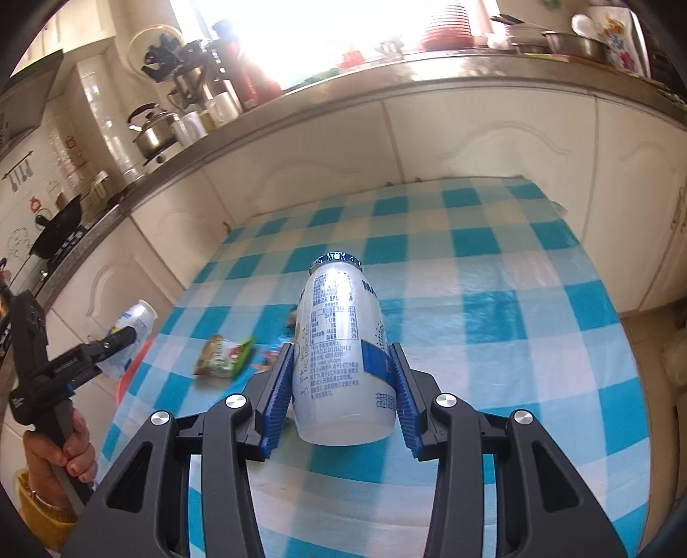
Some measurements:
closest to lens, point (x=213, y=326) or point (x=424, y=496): Point (x=424, y=496)
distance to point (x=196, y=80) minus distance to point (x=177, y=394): 34 centimeters
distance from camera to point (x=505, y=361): 17 centimeters
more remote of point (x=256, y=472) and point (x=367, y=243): Point (x=367, y=243)
